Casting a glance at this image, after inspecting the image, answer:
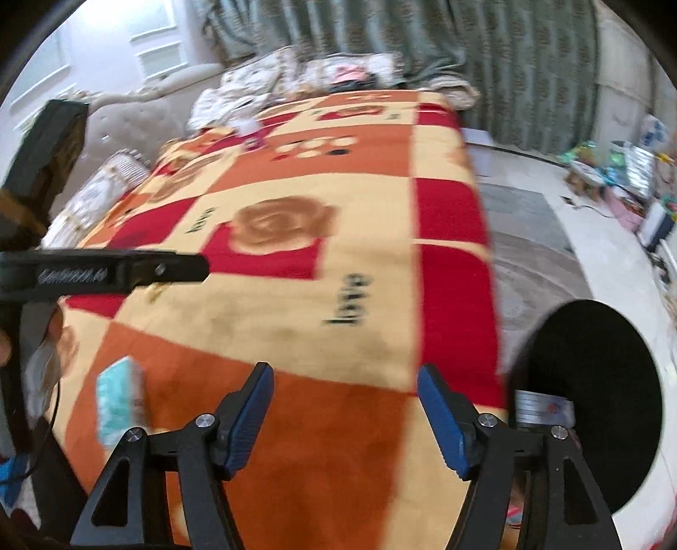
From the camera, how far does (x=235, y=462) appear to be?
5.9 cm

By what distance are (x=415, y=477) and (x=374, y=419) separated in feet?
0.140

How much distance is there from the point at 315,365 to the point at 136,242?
0.404 m

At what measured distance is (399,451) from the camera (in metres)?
0.118

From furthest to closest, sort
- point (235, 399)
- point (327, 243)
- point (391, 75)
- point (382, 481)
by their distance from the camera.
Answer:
point (391, 75) → point (327, 243) → point (382, 481) → point (235, 399)

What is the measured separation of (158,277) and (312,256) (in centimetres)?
13.5

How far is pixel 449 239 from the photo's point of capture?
0.222 meters

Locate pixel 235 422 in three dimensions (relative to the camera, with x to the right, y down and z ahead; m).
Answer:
(-0.033, 0.046, 0.071)

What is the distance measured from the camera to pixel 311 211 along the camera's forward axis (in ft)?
0.948

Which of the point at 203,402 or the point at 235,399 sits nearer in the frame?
the point at 235,399

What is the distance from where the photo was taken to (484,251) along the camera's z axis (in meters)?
0.209

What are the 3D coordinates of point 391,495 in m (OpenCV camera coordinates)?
(0.028, 0.115, 0.101)

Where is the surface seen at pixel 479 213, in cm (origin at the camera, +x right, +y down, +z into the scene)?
(15.1, -7.0, 25.1)

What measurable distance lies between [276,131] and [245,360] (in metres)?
0.595

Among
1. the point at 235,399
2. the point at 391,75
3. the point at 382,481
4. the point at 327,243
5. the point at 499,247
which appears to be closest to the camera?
the point at 235,399

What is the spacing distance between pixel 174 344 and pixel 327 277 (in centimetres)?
15.0

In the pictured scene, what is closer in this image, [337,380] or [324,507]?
[324,507]

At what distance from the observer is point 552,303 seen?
2.170 ft

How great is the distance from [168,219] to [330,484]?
17.52 inches

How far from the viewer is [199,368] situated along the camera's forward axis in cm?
17.7

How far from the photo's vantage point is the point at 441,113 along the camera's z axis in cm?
53.5

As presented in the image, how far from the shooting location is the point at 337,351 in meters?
0.169

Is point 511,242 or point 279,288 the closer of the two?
point 279,288
